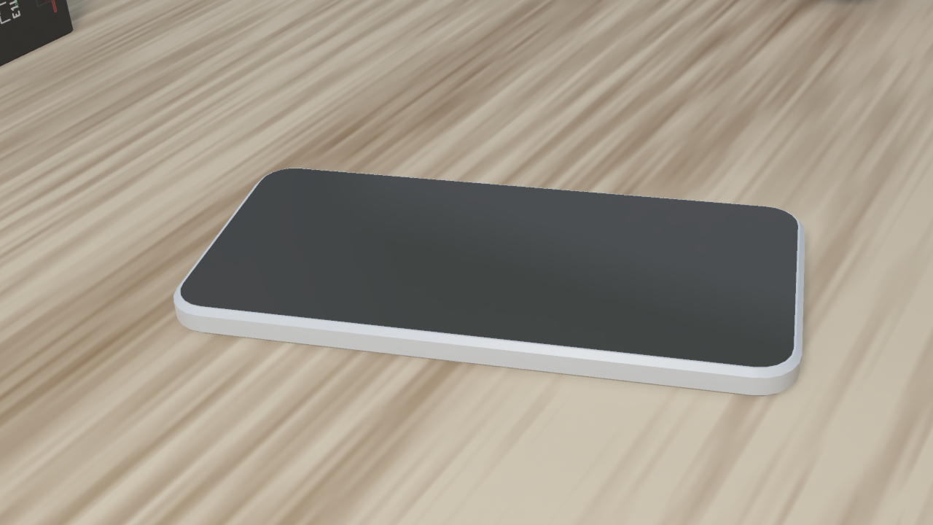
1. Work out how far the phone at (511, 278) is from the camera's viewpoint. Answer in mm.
312
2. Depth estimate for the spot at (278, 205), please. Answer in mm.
348
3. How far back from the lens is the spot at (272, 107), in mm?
420
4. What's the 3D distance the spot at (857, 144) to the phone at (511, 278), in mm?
135
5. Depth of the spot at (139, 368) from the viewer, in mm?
301
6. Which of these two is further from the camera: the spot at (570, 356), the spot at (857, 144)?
spot at (857, 144)
